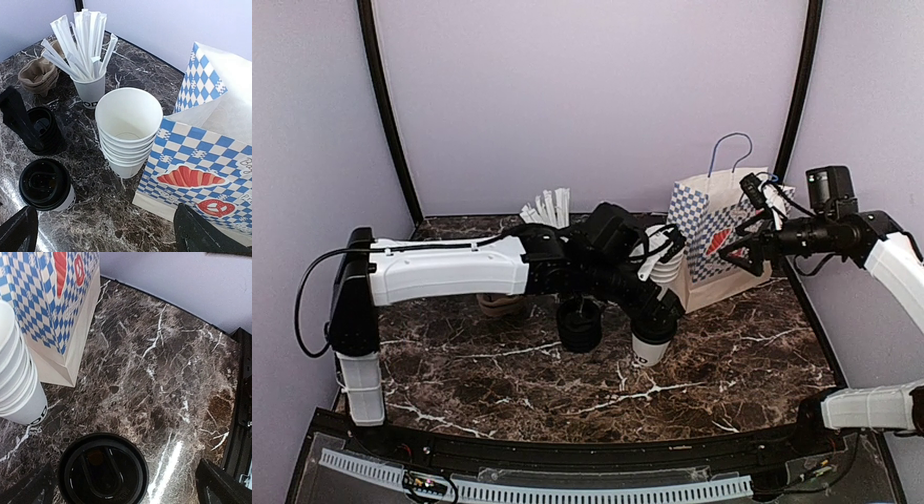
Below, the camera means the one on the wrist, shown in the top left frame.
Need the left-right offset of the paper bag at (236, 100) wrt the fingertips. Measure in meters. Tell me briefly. 0.170 m to the right to line up with the paper bag at (236, 100).
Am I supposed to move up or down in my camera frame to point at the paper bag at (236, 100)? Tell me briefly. Camera frame says up.
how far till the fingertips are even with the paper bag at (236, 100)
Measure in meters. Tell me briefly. The paper bag at (236, 100): 0.125 m.
